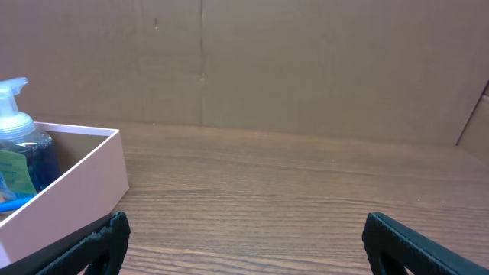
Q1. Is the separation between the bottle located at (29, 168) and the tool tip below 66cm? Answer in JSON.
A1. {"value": true}

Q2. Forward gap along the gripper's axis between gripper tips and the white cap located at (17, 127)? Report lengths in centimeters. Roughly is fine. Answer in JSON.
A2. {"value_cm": 20}

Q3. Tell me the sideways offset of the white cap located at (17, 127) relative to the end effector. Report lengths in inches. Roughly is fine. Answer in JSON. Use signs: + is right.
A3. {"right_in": -11}

